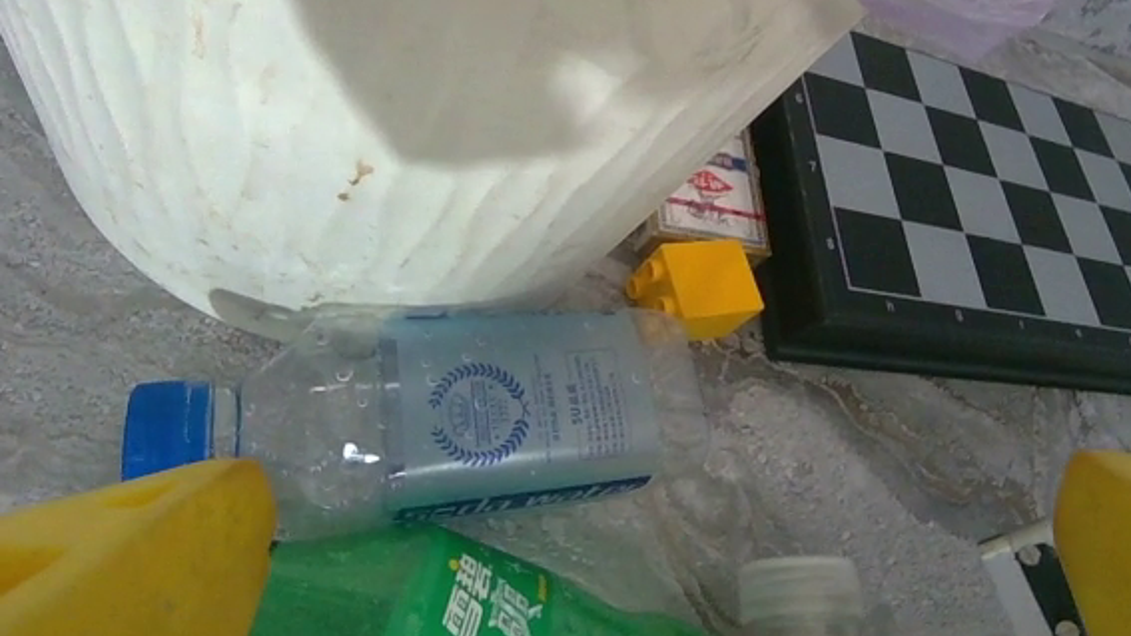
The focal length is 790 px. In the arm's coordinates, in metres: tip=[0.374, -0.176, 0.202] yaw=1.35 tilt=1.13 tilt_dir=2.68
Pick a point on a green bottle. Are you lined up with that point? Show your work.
Green bottle: pixel (501, 625)
Where the gripper would land, going straight down: (426, 629)
Gap right in the image ≈ 0.018 m
Gap up in the image ≈ 0.003 m
Image right, in the arm's axes = (cos(yaw), sin(yaw)) = (cos(1.35), sin(1.35)) = (0.219, 0.976)
Image up, in the arm's axes = (-sin(yaw), cos(yaw)) = (-0.976, 0.219)
Move = gap right × image right + gap up × image up = 0.018 × (0.219, 0.976) + 0.003 × (-0.976, 0.219) = (0.001, 0.018) m
New position = tip + move = (0.374, -0.176) + (0.001, 0.018) = (0.375, -0.158) m
Distance to move = √(0.001² + 0.018²) = 0.018 m
Lined up (within 0.02 m)? 0.018 < 0.02, so yes
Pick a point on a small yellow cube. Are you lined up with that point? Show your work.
Small yellow cube: pixel (695, 288)
Where the gripper would land, going straight down: (426, 629)
Gap right in the image ≈ 0.088 m
Gap up in the image ≈ 0.127 m
Image right, in the arm's axes = (cos(yaw), sin(yaw)) = (cos(1.35), sin(1.35)) = (0.219, 0.976)
Image up, in the arm's axes = (-sin(yaw), cos(yaw)) = (-0.976, 0.219)
Move = gap right × image right + gap up × image up = 0.088 × (0.219, 0.976) + 0.127 × (-0.976, 0.219) = (-0.105, 0.114) m
New position = tip + move = (0.374, -0.176) + (-0.105, 0.114) = (0.269, -0.062) m
Distance to move = √((-0.105)² + 0.114²) = 0.155 m
Lined up (within 0.02 m)? 0.155 ≥ 0.02, so no
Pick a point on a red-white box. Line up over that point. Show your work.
Red-white box: pixel (715, 190)
Where the gripper would land, going straight down: (426, 629)
Gap right in the image ≈ 0.106 m
Gap up in the image ≈ 0.187 m
Image right, in the arm's axes = (cos(yaw), sin(yaw)) = (cos(1.35), sin(1.35)) = (0.219, 0.976)
Image up, in the arm's axes = (-sin(yaw), cos(yaw)) = (-0.976, 0.219)
Move = gap right × image right + gap up × image up = 0.106 × (0.219, 0.976) + 0.187 × (-0.976, 0.219) = (-0.159, 0.144) m
New position = tip + move = (0.374, -0.176) + (-0.159, 0.144) = (0.215, -0.032) m
Distance to move = √((-0.159)² + 0.144²) = 0.215 m
Lined up to begin with (within 0.02 m)? 0.215 ≥ 0.02, so no
